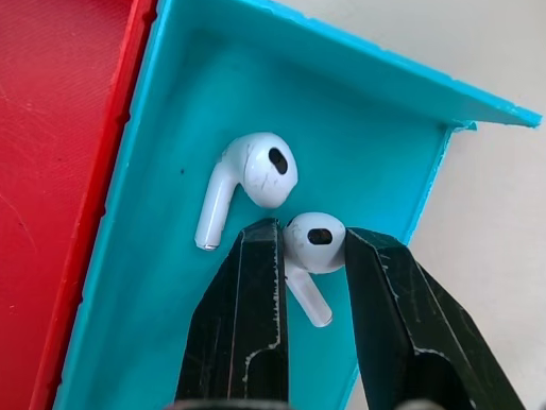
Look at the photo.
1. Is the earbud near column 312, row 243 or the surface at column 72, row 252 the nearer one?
the surface at column 72, row 252
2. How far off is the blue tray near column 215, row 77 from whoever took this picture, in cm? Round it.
11 centimetres
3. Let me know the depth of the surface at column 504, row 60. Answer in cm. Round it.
13 centimetres
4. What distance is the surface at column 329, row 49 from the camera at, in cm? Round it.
8 centimetres
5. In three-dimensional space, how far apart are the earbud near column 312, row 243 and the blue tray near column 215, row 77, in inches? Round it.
2 inches
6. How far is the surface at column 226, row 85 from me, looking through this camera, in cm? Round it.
11 centimetres
